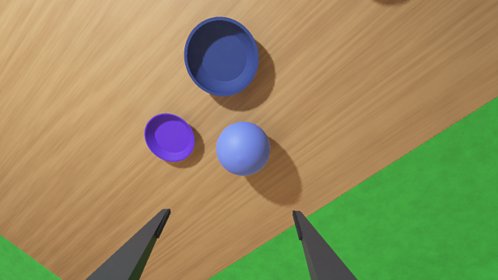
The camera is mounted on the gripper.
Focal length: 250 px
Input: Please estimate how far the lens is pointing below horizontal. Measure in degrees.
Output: 68
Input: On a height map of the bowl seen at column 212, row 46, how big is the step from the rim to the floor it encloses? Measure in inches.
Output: 0.6
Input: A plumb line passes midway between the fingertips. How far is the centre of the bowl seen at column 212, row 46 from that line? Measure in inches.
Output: 4.2
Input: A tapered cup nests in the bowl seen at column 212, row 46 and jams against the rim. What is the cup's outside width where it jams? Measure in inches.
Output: 3.1
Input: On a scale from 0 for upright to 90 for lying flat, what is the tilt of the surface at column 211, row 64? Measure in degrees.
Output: 90
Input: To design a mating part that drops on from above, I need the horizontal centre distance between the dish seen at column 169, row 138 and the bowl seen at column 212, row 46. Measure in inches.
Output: 5.0
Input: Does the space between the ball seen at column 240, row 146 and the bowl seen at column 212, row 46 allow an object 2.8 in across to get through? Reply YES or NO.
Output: NO
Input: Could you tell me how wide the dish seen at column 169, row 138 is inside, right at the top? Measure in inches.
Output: 2.6
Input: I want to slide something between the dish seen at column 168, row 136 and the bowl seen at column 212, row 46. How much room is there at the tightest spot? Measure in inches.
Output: 2.0
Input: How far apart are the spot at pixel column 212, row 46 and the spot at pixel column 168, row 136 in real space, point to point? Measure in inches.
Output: 5.3
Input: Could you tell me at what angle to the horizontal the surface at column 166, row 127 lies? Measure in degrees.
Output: 0
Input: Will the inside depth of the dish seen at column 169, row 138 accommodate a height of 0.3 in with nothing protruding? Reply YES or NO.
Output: YES
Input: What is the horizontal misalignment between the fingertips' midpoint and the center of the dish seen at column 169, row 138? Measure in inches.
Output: 4.3
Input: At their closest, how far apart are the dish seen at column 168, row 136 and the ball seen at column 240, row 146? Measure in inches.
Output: 1.5
